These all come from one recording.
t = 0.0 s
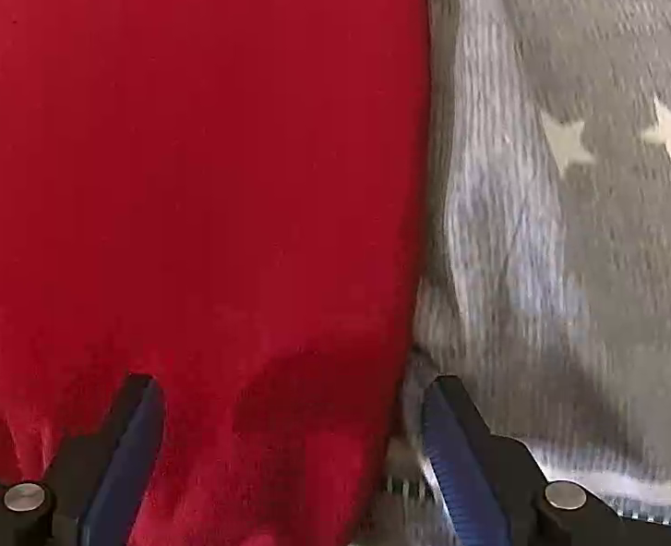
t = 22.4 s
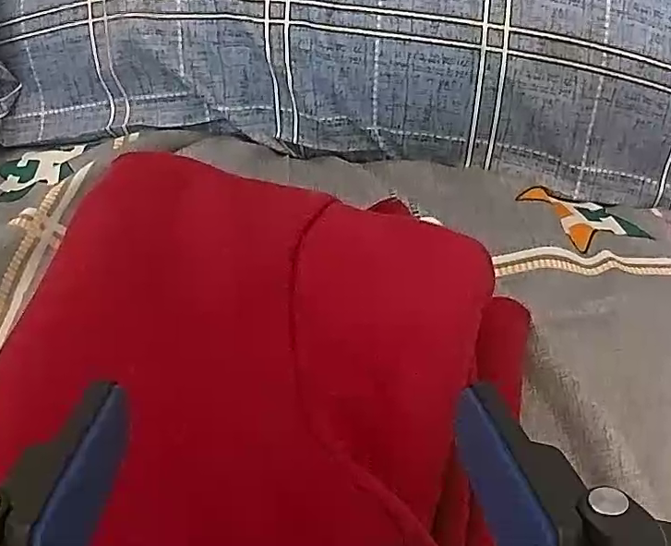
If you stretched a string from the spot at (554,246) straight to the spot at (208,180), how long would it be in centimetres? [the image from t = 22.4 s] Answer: 20.6 centimetres.
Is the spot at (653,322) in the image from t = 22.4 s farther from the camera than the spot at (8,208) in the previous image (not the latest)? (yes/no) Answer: Yes.
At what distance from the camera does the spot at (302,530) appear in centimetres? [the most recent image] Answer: 13.9 centimetres.
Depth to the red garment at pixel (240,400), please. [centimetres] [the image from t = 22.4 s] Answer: 17.3 centimetres.
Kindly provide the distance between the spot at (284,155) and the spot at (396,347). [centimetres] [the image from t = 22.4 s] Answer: 25.9 centimetres.
